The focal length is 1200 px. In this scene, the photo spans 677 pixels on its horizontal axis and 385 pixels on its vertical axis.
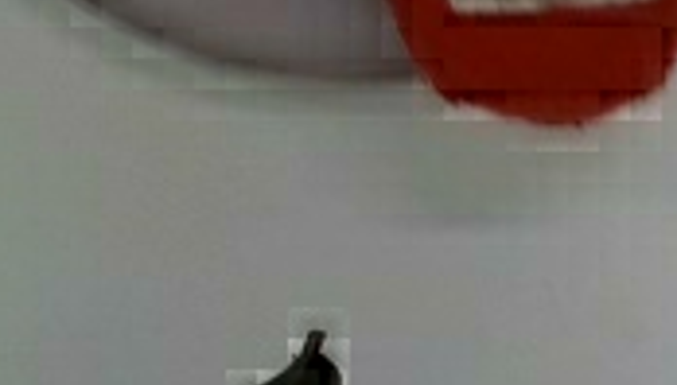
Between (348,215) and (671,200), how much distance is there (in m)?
0.08

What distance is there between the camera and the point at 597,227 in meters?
0.30

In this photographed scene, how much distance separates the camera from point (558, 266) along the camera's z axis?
11.61 inches

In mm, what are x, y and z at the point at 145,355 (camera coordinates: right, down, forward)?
(-47, 40, 293)

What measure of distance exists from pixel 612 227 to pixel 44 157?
143 millimetres

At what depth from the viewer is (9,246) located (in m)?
0.30

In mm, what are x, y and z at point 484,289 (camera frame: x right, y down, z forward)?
(36, 24, 294)

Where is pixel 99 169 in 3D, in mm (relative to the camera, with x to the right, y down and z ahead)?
(-60, -6, 300)

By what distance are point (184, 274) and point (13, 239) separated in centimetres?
4.3

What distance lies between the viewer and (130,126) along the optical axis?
0.987 ft

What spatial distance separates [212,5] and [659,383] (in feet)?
0.47

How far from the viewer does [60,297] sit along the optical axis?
0.29 meters

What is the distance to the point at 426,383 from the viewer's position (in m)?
0.29

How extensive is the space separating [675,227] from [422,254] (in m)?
0.06

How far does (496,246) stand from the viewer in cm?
29.5

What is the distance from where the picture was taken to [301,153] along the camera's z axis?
30.0cm

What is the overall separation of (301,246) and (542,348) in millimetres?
64

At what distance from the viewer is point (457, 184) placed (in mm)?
298
